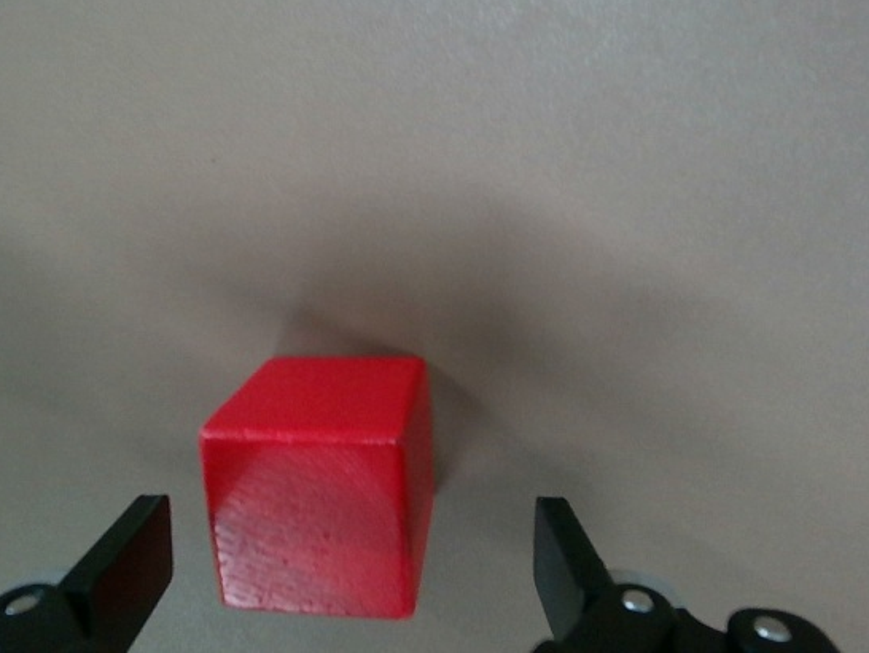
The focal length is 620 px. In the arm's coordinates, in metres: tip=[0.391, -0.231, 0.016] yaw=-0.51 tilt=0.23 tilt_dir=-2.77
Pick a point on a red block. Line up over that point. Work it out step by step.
Red block: pixel (320, 500)
Going straight down, the gripper lands at: (354, 510)
Offset right in the image ≈ -0.001 m
Offset up in the image ≈ 0.021 m
Image right, in the arm's axes = (cos(yaw), sin(yaw)) = (cos(-0.51), sin(-0.51)) = (0.873, -0.488)
Image up, in the arm's axes = (-sin(yaw), cos(yaw)) = (0.488, 0.873)
Move = offset right * image right + offset up * image up = -0.001 * (0.873, -0.488) + 0.021 * (0.488, 0.873) = (0.009, 0.019) m
Goal = tip + move = (0.391, -0.231) + (0.009, 0.019) = (0.400, -0.212) m
Distance to move = sqrt(0.009^2 + 0.019^2) = 0.021 m
Lined up before moving (within 0.02 m)? 0.021 >= 0.02, so no
